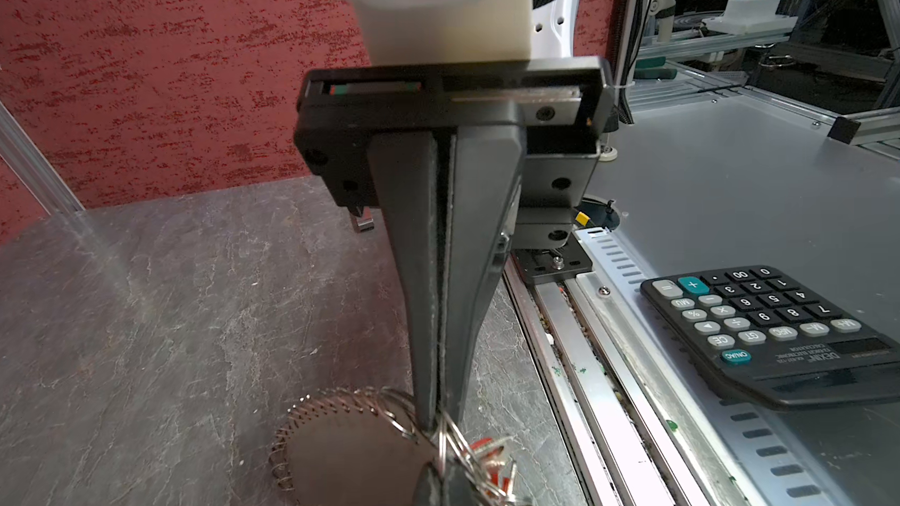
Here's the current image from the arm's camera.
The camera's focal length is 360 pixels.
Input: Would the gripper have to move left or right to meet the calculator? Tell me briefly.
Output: Right, as far as I can tell.
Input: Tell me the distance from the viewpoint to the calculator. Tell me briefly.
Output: Depth: 24 cm.
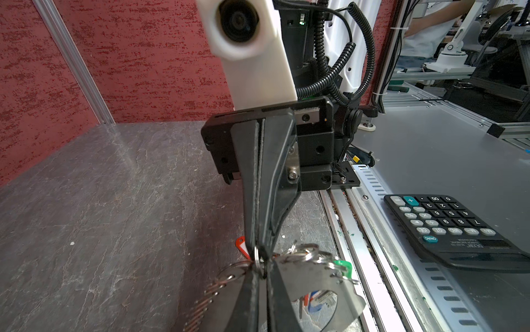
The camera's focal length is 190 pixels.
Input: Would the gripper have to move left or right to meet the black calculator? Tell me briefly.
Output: Right, as far as I can tell.
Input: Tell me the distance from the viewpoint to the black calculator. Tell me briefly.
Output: Depth: 26 cm.
